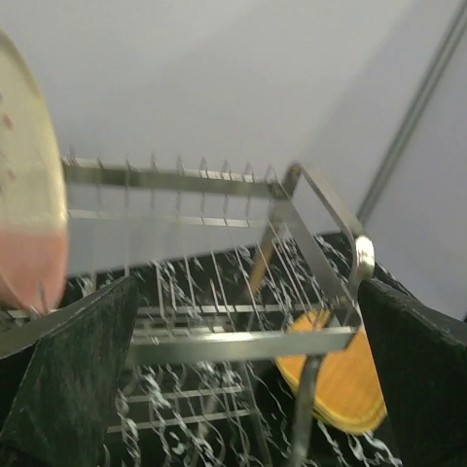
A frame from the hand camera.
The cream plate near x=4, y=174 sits 20.9 cm from the gripper's fingertips.
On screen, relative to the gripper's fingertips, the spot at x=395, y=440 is lower.
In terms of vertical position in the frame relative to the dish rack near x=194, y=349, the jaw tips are further up.
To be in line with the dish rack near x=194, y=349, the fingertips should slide 4.3 cm to the left.
